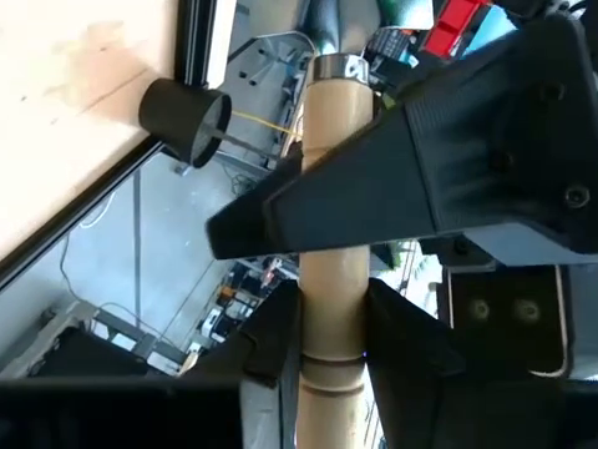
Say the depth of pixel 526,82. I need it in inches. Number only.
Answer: 3.8
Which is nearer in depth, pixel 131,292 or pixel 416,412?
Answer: pixel 416,412
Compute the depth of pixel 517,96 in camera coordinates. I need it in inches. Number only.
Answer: 3.9
